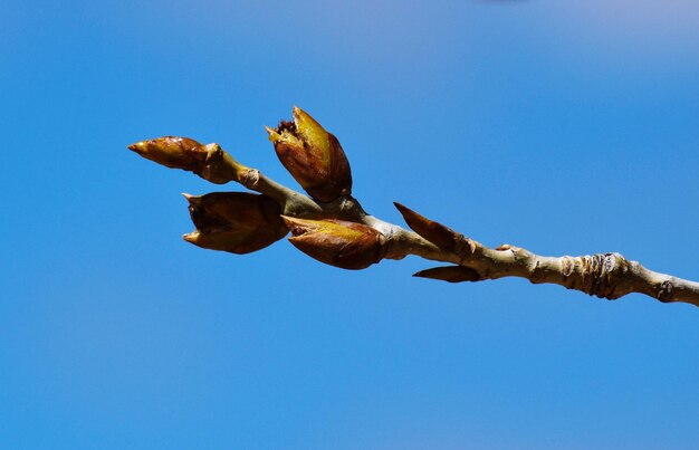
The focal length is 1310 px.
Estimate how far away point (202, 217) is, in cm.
23.9
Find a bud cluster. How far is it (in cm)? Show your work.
Position in the image: (265, 210)
Endpoints: (128, 147), (385, 239)
Span in pixels = √((385 - 128)² + (239 - 147)²) = 273 px
Real span ≈ 4.9 cm
Depth = focal length · real span / span in pixels = 1310 · 4.9 / 273 = 23.5 cm
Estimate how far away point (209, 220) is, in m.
0.24
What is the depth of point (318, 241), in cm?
22.3
